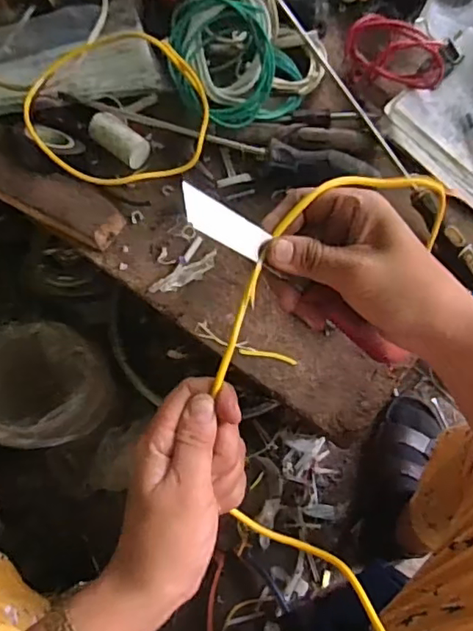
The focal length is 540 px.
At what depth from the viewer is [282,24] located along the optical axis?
57.9cm

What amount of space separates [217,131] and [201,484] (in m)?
0.386

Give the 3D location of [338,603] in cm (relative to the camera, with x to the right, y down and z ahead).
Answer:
(11.6, 32.8, 57.1)

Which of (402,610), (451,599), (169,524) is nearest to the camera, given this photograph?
(169,524)

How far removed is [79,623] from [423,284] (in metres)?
0.254

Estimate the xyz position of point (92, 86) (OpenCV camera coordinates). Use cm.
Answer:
(-13.3, -21.3, 56.6)

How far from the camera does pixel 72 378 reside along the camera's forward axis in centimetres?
69.6

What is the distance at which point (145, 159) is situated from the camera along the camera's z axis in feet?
1.877

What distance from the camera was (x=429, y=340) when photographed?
11.76 inches

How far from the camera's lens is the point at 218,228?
29.4 cm

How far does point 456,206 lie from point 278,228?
30.0cm

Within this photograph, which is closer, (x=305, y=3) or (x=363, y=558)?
(x=305, y=3)

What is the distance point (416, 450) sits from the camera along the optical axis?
2.372 ft

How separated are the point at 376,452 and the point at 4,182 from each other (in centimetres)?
57.1

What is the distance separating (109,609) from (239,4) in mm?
509

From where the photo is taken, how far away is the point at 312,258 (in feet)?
0.993

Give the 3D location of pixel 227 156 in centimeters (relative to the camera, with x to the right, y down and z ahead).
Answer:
(-0.6, -15.3, 56.5)

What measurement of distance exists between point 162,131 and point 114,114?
46mm

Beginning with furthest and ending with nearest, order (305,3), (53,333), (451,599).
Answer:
(53,333), (305,3), (451,599)

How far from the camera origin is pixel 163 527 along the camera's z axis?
27.3 centimetres

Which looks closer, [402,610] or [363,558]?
[402,610]

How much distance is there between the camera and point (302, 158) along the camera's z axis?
52.9cm
